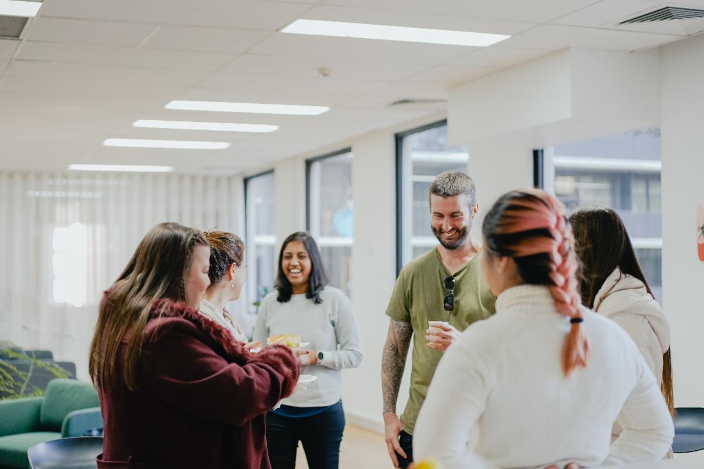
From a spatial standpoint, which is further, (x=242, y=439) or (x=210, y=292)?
(x=210, y=292)

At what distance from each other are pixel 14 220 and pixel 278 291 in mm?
6865

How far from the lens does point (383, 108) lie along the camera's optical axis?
5.94 metres

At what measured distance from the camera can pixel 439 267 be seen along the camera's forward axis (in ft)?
9.12

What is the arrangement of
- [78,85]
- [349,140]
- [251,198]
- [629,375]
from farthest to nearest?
[251,198] > [349,140] > [78,85] > [629,375]

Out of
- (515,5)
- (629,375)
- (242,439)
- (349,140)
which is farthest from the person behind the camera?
(349,140)

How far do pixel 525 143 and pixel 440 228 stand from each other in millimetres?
2500

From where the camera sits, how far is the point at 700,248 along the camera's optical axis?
402cm

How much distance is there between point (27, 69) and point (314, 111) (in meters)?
2.13

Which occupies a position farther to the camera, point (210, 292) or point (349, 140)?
point (349, 140)

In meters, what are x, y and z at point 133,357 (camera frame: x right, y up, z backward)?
(-0.51, -0.29, -1.92)

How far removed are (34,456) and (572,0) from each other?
2.62 meters

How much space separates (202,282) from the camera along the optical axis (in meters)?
2.12

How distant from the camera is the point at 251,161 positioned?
9.09m

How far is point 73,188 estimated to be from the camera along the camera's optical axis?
1011cm

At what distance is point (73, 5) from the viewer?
3.33m

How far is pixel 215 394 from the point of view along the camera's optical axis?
1918mm

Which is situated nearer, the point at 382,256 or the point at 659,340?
the point at 659,340

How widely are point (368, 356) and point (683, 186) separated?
3805 millimetres

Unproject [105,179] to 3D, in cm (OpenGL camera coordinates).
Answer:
(-305, 68, -1024)

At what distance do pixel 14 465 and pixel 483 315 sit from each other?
146 inches

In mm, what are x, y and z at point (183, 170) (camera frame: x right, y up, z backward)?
(-2012, 766, -9875)

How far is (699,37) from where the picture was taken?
403 cm
